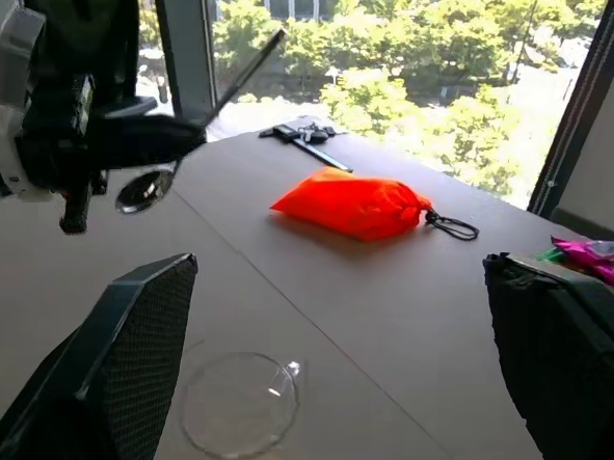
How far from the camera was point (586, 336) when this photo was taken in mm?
64

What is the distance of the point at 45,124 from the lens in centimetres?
23.2

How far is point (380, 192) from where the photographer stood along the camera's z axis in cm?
54.4

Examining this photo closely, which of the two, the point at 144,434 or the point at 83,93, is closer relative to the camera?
the point at 144,434

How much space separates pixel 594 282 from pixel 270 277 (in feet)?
1.371

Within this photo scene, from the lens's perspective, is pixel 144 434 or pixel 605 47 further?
pixel 605 47

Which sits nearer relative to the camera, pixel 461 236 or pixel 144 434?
pixel 144 434

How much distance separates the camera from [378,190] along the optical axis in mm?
545

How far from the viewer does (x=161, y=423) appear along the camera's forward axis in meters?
0.078

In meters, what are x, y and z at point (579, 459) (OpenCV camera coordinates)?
(0.044, 0.037, 0.066)

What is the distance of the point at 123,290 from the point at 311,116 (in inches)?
34.22

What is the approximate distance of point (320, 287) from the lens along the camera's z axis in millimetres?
466

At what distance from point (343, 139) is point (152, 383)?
0.793 m

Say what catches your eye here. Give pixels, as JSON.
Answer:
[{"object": "mug", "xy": [240, 403]}]

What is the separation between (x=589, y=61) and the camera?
69.7 centimetres

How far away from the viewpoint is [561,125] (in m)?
0.744

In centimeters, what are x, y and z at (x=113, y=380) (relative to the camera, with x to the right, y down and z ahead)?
(-2.9, 2.3, 6.1)

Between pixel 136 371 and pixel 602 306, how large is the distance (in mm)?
78
